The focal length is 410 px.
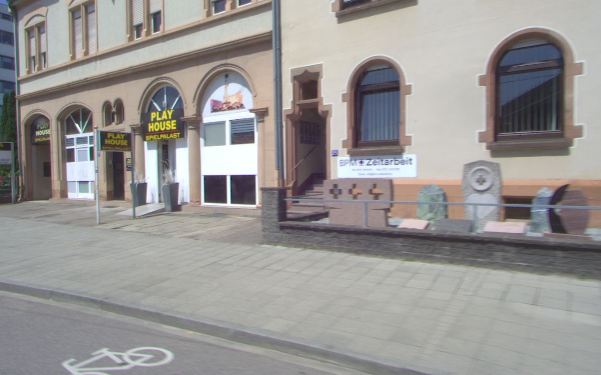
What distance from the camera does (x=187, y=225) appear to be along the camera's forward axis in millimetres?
10458

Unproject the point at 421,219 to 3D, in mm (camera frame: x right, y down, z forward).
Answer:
(2310, 583, 7868)

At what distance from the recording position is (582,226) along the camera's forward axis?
19.1 ft

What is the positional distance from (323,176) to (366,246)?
235 inches

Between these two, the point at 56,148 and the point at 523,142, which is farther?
the point at 56,148

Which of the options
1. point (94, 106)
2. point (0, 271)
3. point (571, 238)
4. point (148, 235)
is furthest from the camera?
point (94, 106)

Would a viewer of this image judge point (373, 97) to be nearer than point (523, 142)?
No

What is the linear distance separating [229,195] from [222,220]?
68.7 inches

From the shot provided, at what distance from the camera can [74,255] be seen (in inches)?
292

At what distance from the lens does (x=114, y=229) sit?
10133 mm

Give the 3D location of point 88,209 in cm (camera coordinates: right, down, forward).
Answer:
(-775, 76, 1476)

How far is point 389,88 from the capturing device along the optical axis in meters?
9.66

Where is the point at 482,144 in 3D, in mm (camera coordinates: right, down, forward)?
(3726, -858, 8436)

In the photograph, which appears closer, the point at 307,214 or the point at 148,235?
the point at 148,235

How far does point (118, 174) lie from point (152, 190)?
8.16ft

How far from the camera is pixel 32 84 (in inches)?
751

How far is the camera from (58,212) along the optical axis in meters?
14.0

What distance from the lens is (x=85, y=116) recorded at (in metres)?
17.4

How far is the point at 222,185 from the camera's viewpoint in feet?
42.1

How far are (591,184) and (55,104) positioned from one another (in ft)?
63.8

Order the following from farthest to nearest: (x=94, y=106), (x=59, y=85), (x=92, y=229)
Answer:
(x=59, y=85) > (x=94, y=106) > (x=92, y=229)

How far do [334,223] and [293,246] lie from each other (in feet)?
3.46

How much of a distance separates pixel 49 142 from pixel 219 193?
1131 centimetres
